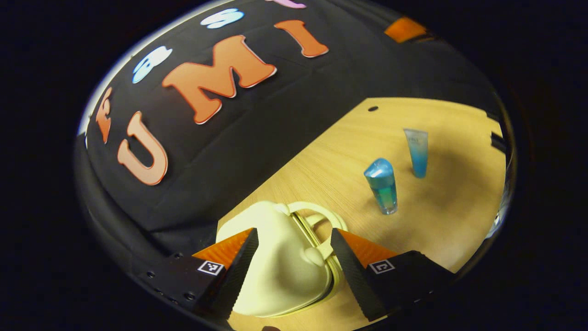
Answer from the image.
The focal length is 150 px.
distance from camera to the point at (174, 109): 0.398 m
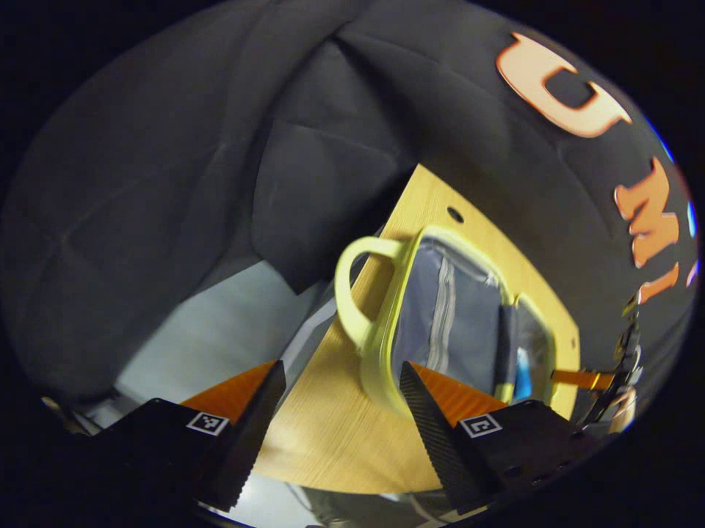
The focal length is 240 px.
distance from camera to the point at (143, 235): 0.360 m
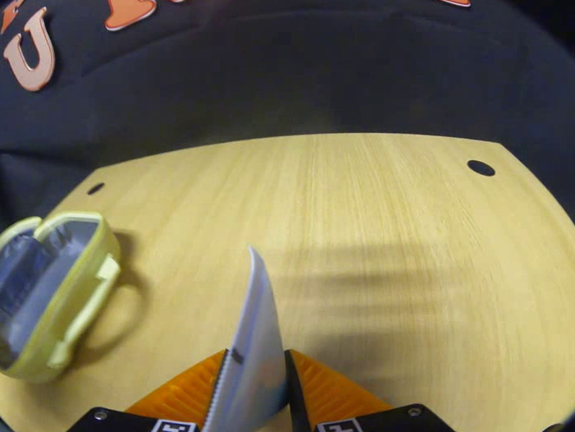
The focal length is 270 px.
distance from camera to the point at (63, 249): 0.353 m
